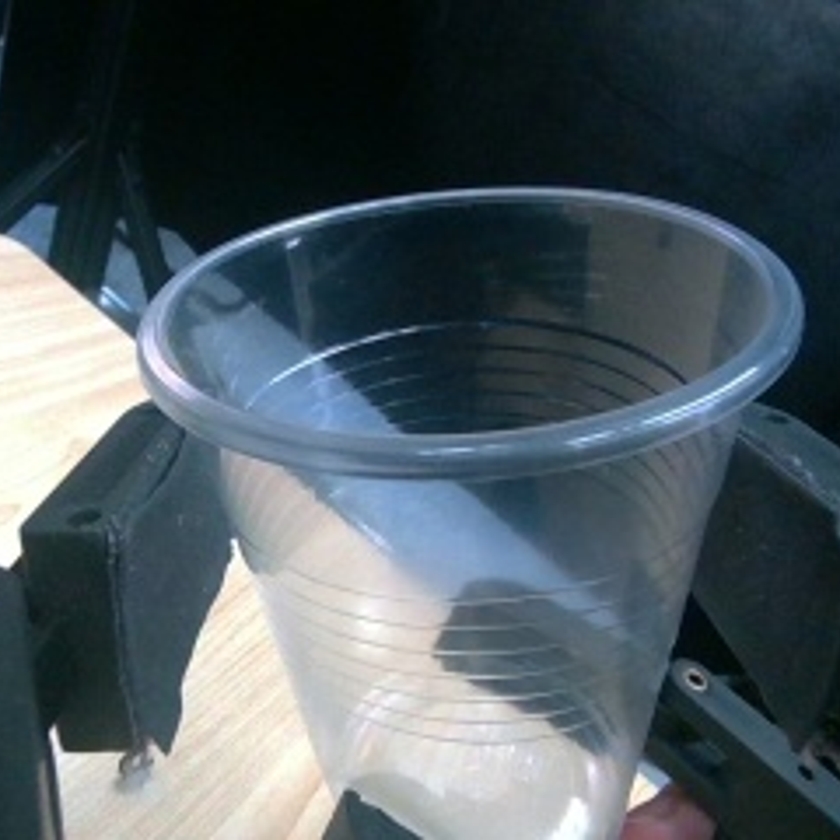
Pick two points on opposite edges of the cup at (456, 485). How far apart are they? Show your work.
True size ≈ 6.1 cm
Opposite edges: (142, 370), (690, 572)
Size in pixels = √((690 - 142)² + (572 - 370)²) = 584 px
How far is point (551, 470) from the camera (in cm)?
6.2
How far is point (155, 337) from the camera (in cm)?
8.3
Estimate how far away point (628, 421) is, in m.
0.062
